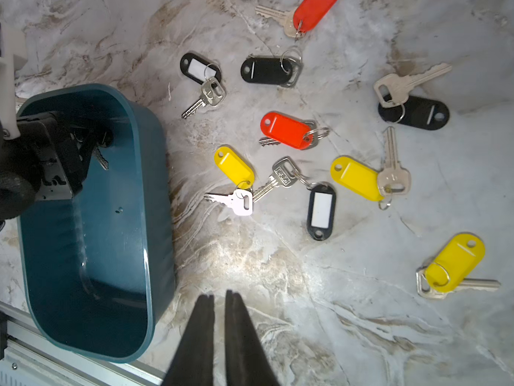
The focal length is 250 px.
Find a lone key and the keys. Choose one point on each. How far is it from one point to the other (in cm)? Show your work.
Lone key: at (102, 161), depth ~ 30.4 cm
Keys: at (286, 130), depth ~ 23.1 cm
Difference in the image plane ~ 20.5 cm
Depth difference = 30.4 - 23.1 = 7.3 cm
Straight-line distance = sqrt(difference in the image plane**2 + depth difference**2) = sqrt(20.5**2 + 7.3**2) = 21.8 cm
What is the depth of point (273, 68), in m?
0.232
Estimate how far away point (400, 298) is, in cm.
21.3
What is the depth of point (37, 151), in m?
0.203
